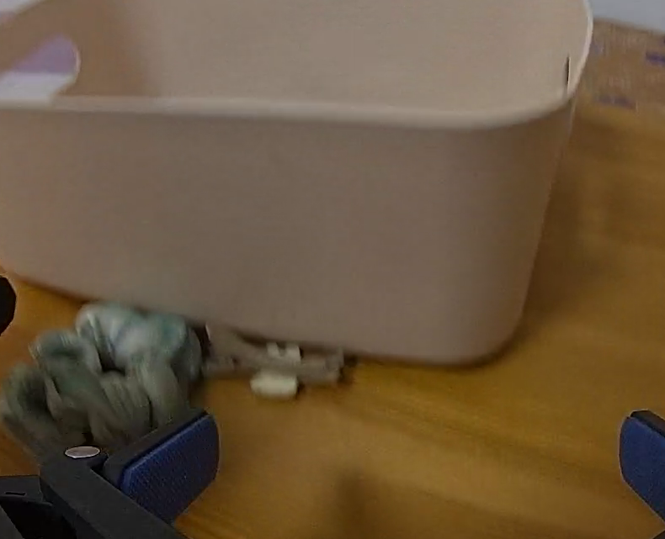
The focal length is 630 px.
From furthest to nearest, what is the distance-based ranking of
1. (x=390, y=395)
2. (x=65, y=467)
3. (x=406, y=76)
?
(x=406, y=76) → (x=390, y=395) → (x=65, y=467)

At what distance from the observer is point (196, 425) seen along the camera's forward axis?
0.123 m

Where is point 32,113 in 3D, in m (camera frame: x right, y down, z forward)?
(-0.108, -0.054, 0.201)

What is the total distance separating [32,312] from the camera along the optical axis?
29.9 centimetres

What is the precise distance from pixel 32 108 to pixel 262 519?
164 mm

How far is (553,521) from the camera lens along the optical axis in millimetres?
195

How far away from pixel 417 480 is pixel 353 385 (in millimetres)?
50

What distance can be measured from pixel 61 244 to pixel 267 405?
113 millimetres

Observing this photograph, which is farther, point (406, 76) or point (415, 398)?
point (406, 76)

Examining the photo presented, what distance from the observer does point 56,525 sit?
0.274 ft

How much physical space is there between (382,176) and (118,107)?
8.6 centimetres

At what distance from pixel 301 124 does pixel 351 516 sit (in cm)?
13.1

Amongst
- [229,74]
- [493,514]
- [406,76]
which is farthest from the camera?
[229,74]

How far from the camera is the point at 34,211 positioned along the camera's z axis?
0.247 m

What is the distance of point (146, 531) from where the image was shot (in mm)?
73

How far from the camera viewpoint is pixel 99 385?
0.222 metres

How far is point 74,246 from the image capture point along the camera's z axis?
25.4 centimetres

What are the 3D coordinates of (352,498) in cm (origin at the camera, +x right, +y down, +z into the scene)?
(0.5, 8.1, 21.3)

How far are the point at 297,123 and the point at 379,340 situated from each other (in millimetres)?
99

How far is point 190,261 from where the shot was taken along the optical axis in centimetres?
23.3

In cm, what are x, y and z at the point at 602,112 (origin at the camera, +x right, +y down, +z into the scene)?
(18.7, -11.2, 40.4)

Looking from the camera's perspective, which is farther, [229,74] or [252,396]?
[229,74]
